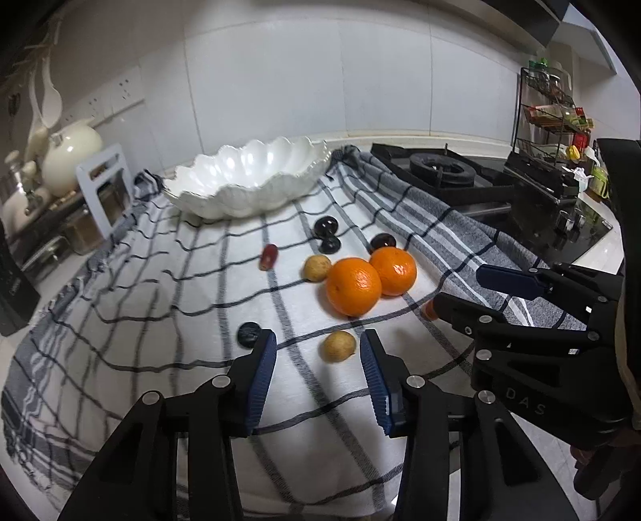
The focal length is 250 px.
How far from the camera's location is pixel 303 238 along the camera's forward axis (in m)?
0.298

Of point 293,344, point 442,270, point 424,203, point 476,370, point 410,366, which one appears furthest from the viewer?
point 424,203

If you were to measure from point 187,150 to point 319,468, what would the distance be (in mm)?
590

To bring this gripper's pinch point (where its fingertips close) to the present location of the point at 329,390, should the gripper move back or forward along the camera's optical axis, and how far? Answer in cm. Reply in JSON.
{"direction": "forward", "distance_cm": 3.2}

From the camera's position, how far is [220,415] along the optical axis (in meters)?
0.061

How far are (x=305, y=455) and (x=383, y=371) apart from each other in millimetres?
97

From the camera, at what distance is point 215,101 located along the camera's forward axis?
1.297 feet

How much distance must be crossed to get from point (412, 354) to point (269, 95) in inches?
21.09

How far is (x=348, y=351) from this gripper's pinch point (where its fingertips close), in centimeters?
5.5

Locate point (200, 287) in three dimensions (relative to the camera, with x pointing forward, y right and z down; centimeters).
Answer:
(24.7, -12.7, 1.7)

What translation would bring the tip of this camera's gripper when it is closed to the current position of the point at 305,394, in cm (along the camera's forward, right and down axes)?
(3.0, -0.8, 5.3)

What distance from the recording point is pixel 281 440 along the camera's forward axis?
13.6cm

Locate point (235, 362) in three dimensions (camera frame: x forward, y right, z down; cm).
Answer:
(9.0, -3.3, 3.6)

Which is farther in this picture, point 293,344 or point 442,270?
point 442,270

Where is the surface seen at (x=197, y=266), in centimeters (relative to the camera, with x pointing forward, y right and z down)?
(27.4, -14.6, -0.7)

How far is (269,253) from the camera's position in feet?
0.857

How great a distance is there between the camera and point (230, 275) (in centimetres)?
25.8

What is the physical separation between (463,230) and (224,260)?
287mm

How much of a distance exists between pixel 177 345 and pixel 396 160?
438 millimetres

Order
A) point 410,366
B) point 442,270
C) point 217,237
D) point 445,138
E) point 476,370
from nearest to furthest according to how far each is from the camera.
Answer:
point 476,370 → point 410,366 → point 442,270 → point 217,237 → point 445,138

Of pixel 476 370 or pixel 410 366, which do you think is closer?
pixel 476 370

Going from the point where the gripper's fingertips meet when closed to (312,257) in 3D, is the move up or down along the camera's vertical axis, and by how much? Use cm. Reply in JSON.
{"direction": "up", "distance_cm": 5.0}

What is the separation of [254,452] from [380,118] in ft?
2.184

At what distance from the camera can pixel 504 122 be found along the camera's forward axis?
568mm

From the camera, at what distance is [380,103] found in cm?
48.6

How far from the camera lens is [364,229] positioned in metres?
0.302

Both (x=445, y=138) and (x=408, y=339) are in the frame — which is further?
(x=445, y=138)
